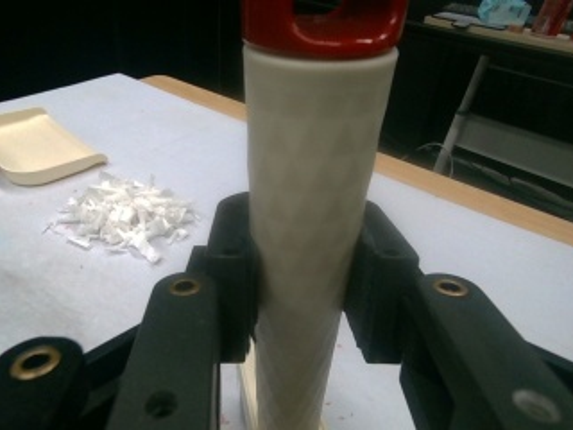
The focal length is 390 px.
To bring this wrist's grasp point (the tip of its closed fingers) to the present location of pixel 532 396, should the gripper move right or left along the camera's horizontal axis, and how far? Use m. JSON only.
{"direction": "right", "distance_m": 0.029}

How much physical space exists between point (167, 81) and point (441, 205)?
562mm

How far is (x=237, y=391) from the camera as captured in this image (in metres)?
0.241

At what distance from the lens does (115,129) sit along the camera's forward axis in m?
0.524

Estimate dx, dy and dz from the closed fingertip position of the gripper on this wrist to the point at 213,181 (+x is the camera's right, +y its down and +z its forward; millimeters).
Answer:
(-86, -45, 333)

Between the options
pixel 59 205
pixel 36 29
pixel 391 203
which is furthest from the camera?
pixel 36 29

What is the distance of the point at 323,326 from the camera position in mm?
93

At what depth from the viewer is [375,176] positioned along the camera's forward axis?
19.40 inches

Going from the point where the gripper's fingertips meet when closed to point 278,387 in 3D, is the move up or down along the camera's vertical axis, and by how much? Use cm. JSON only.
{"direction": "down", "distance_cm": 4.1}

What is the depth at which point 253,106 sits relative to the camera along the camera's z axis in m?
0.067

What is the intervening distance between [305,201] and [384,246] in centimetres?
2.0

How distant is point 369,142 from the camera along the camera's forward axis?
0.071 metres

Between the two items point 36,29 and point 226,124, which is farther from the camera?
point 36,29

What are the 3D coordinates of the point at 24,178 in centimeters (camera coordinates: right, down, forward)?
(-27.6, -3.9, 39.1)

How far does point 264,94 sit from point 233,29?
5.206 ft

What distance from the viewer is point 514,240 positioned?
415 mm

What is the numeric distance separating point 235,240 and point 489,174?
206.3 cm

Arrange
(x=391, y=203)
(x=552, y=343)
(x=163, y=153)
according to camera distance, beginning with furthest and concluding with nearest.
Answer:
(x=163, y=153) > (x=391, y=203) > (x=552, y=343)

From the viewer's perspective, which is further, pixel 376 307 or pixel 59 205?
pixel 59 205

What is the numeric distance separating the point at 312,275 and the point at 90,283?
0.278 metres

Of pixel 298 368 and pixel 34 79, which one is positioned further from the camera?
pixel 34 79

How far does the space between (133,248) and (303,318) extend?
29.3cm

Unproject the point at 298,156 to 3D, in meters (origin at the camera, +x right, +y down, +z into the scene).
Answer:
(0.002, -0.010, 0.068)

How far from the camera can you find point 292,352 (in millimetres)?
95

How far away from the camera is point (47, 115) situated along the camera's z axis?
0.520m

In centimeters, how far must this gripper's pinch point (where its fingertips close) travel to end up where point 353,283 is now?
3.0

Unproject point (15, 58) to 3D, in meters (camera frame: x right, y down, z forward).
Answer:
(-0.804, -0.466, 1.097)
